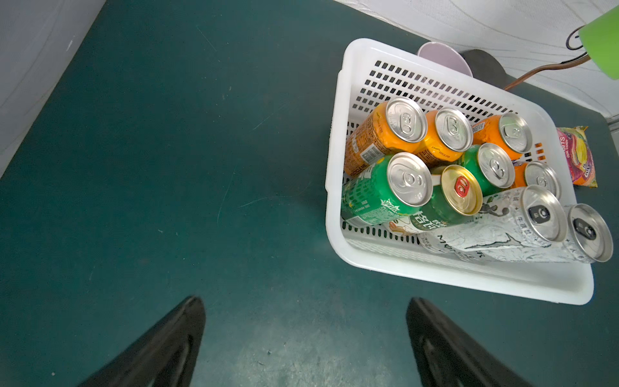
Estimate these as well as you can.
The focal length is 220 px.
Prompt: Is the camera closer to pixel (141, 156) than to pixel (312, 19)? Write 1 for yes and 0 for no.
Response: 1

Prompt: How far would I have to move to get from pixel (436, 173) to pixel (376, 281) in a straight line?
Response: approximately 0.158 m

Prompt: Camera distance of pixel (376, 281)?
Response: approximately 0.305 m

Prompt: Compute the depth of pixel (436, 173) in camera coordinates.
Response: approximately 0.243 m

Prompt: Can you tell how far pixel (505, 66) is from the camera?
Response: approximately 0.519 m

